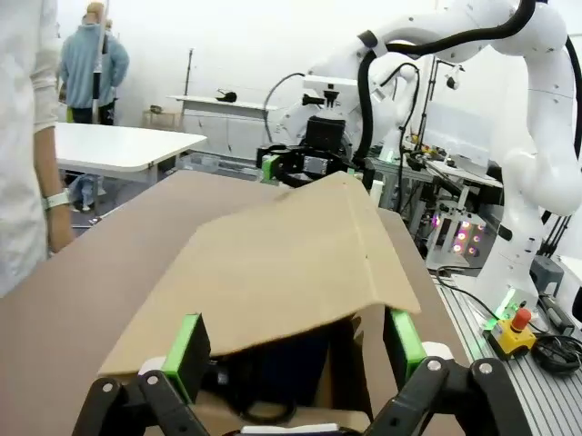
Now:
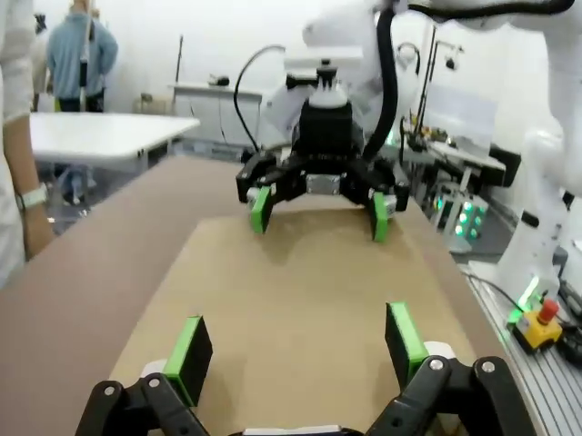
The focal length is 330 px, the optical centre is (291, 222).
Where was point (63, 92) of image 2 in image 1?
[75, 101]
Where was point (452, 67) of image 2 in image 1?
[452, 86]
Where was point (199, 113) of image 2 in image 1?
[207, 127]
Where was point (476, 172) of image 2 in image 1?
[475, 190]
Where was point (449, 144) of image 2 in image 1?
[448, 163]
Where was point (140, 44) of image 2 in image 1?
[151, 56]
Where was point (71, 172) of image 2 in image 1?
[82, 180]
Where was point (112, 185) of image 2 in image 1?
[120, 195]
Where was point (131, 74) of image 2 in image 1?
[141, 85]
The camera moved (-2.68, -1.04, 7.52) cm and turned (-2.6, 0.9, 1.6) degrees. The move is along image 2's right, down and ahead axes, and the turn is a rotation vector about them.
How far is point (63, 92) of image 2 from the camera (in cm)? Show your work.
Same point in image 1: (75, 101)
Lens distortion: too large to triangulate
Depth ~ 189.1 cm
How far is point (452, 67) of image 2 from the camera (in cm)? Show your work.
Same point in image 1: (452, 86)
Lens distortion: too large to triangulate
Depth ~ 224.2 cm
